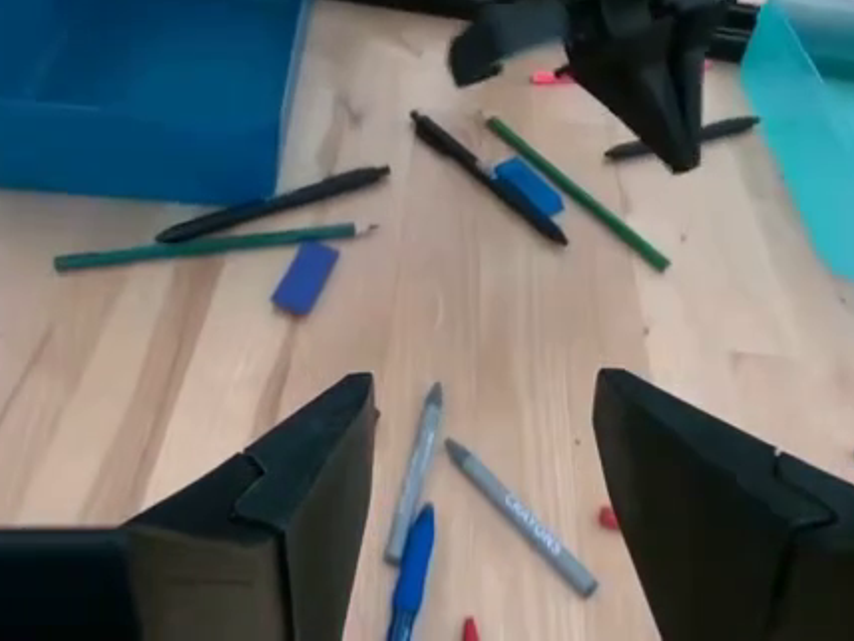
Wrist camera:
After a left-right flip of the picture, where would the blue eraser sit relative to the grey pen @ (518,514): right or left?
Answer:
right
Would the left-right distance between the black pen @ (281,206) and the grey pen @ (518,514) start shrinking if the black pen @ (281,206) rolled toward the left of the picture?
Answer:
no
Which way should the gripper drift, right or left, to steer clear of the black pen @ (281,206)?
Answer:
right
